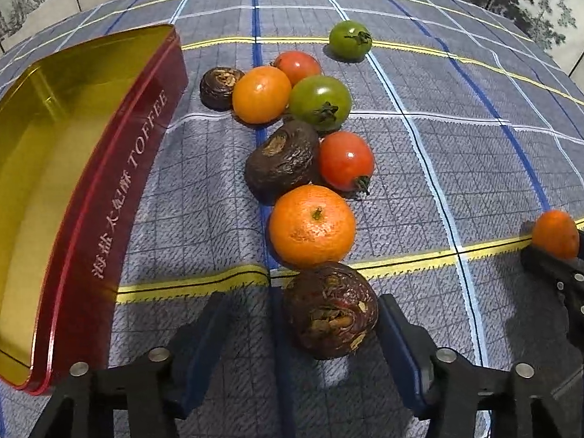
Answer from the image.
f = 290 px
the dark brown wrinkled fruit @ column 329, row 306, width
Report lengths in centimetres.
3.5

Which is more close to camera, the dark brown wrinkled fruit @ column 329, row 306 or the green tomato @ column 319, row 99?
dark brown wrinkled fruit

